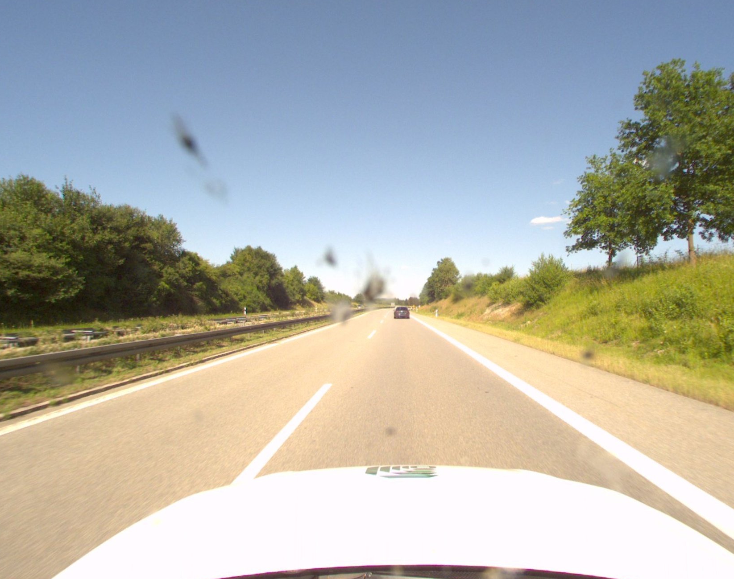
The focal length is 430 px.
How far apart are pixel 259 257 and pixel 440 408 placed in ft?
242

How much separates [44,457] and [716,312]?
16945 mm

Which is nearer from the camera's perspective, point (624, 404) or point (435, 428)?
point (435, 428)

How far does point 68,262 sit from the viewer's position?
3023 cm

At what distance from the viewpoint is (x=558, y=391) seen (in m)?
7.12

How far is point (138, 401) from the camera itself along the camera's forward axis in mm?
7377

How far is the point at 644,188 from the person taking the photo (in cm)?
1995

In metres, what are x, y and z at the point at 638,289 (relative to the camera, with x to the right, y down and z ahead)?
(13.17, 0.01, 20.09)

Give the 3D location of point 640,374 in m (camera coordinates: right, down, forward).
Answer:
(5.40, 1.66, 8.14)

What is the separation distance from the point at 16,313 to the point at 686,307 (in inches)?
1410

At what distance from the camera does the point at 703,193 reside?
2127 centimetres

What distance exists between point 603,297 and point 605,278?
5016 mm

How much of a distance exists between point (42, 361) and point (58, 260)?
85.3 ft

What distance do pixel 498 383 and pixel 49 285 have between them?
101ft

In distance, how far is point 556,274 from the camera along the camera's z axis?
31.9 metres

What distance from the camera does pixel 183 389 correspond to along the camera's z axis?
832 centimetres

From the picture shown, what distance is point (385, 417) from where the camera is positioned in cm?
590

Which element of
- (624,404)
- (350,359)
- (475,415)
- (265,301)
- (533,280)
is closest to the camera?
(475,415)

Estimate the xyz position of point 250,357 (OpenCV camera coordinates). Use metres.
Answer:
(-3.48, 2.06, 13.34)

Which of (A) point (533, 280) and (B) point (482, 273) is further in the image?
(B) point (482, 273)

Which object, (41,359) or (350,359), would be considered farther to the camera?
(350,359)

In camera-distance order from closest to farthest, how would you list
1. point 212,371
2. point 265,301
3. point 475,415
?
1. point 475,415
2. point 212,371
3. point 265,301

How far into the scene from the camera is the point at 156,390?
828cm
